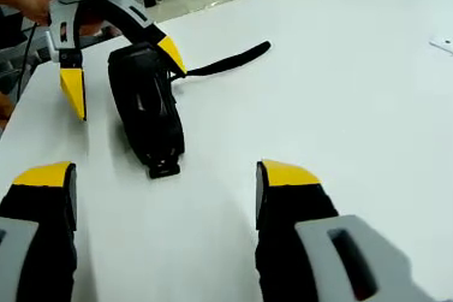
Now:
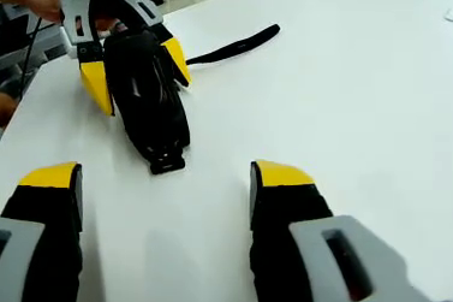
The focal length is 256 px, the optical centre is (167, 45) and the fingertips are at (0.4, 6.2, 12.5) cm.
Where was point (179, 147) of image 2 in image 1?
[175, 155]
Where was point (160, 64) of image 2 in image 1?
[160, 79]
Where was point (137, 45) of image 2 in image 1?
[142, 63]
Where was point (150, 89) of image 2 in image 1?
[151, 104]
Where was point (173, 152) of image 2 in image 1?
[169, 159]
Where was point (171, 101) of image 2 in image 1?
[170, 114]
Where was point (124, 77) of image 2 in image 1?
[128, 91]
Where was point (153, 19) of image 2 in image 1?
[145, 21]
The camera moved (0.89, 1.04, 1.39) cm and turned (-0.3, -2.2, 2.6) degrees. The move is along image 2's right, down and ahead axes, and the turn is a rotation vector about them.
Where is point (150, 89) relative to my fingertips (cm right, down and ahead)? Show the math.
Match in image 1: (151, 104)
Lens distortion: small
Without the rotation = (151, 104) rotated by (0.3, 2.2, -2.6) degrees = (164, 103)
Shift in x = 164 - 150 = 14 px
Pixels from centre = 164 - 167 = -3 px
Depth = (focal length * move right - pixels from centre * move ahead) / shift = (256 * 0.89 - (-3) * 1.39) / 14 = (227.84 - (-4.17)) / 14 = 232.01 / 14 = 16.6 cm
Right of the camera = (x - centre x) * depth / focal length = (150 - 167) * 16.6 / 256 = -1.1 cm
Down from the camera = (y - centre y) * depth / focal length = (89 - 45) * 16.6 / 256 = 2.9 cm
Offset = (right, down, depth) - fingertips = (-1.1, 2.9, 16.6) - (0.4, 6.2, 12.5) = (-1.5, -3.3, 4.1) cm
Between the fingers? no
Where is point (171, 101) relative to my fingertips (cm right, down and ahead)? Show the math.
Match in image 1: (170, 114)
Lens distortion: small
Without the rotation = (170, 114) rotated by (0.3, 2.2, -2.6) degrees = (183, 112)
Shift in x = 183 - 171 = 12 px
Pixels from centre = 183 - 167 = 16 px
Depth = (focal length * move right - pixels from centre * move ahead) / shift = (256 * 0.89 - 16 * 1.39) / 12 = (227.84 - 22.24) / 12 = 205.6 / 12 = 17.1 cm
Right of the camera = (x - centre x) * depth / focal length = (171 - 167) * 17.1 / 256 = 0.3 cm
Down from the camera = (y - centre y) * depth / focal length = (101 - 45) * 17.1 / 256 = 3.7 cm
Offset = (right, down, depth) - fingertips = (0.3, 3.7, 17.1) - (0.4, 6.2, 12.5) = (-0.1, -2.5, 4.6) cm
Between the fingers? no
